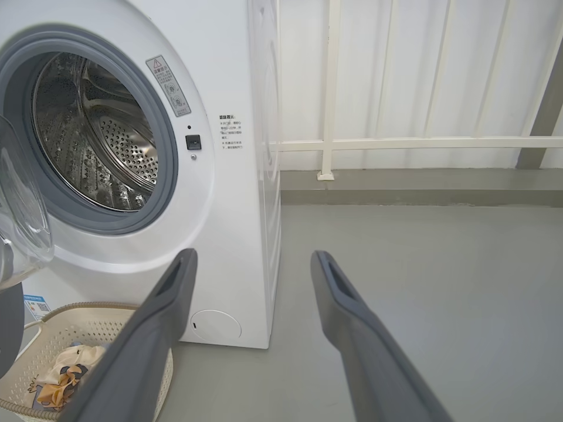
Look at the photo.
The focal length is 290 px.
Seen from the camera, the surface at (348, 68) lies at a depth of 113 centimetres.
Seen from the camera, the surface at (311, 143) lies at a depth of 121 centimetres.
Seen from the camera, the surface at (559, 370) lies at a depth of 58 centimetres.
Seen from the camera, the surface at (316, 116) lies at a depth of 121 centimetres.
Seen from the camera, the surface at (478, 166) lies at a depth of 135 centimetres.
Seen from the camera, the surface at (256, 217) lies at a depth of 44 centimetres.
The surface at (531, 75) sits 110 centimetres from the camera.
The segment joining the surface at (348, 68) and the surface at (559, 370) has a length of 104 centimetres.
